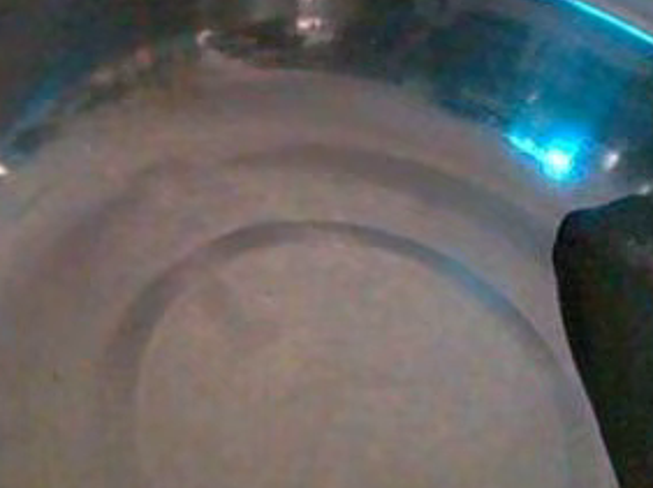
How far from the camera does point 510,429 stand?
131 mm

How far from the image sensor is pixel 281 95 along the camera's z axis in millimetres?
164

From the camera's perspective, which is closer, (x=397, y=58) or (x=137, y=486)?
(x=137, y=486)

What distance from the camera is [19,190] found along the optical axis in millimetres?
139

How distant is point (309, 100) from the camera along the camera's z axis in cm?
16.5

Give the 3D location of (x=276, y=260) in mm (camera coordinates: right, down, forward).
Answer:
(-8, 2, 145)

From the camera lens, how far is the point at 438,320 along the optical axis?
0.467 ft

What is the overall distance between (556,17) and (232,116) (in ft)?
0.192

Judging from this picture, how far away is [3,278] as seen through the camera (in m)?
0.130

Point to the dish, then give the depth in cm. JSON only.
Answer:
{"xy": [285, 329], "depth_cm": 13.6}

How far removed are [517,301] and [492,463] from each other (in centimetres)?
3.0

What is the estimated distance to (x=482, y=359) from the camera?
0.138m

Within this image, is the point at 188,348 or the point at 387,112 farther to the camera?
the point at 387,112

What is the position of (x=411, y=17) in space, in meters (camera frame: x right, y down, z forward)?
(0.015, -0.040, 0.165)

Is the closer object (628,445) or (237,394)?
(628,445)

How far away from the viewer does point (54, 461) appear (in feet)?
0.383

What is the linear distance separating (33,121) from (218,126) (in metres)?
0.031
